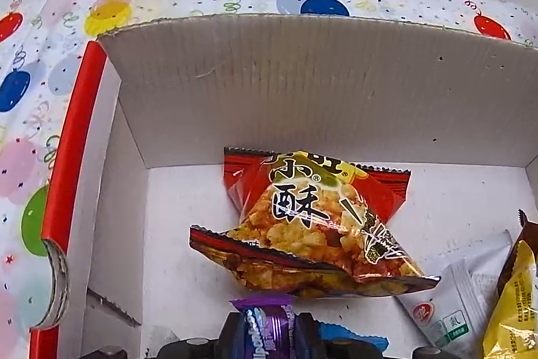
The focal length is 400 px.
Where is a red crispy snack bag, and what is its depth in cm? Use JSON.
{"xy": [313, 234], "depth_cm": 15.3}
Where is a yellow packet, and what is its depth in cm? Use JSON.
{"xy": [531, 334], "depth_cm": 13.7}
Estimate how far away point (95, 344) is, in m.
0.134
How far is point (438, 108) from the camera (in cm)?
19.5
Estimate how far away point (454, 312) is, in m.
0.171
